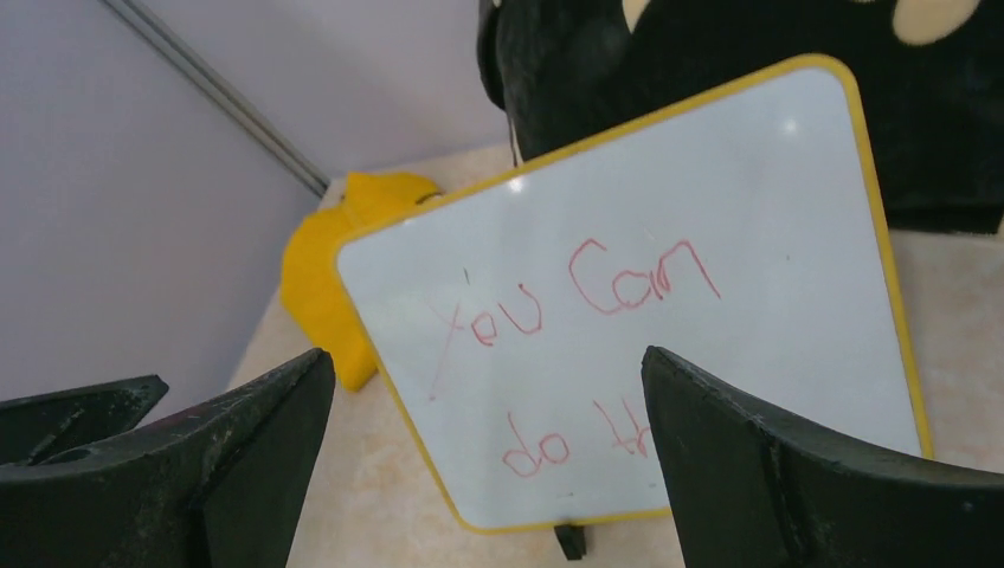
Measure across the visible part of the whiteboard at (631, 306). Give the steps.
Physical span ≈ 34.3 cm
Edge pixels: (380, 362), (890, 250)
Span in the image = √((890 − 380)² + (362 − 250)²) = 522 px
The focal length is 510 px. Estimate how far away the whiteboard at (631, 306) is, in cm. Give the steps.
Depth = focal length × physical span ÷ span in the image = 510 × 34.3 ÷ 522 = 33.5 cm
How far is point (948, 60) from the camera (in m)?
0.312
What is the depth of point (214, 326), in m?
0.811
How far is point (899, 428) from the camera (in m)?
0.314
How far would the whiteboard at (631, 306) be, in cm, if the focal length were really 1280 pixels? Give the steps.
Depth = focal length × physical span ÷ span in the image = 1280 × 34.3 ÷ 522 = 84.1 cm
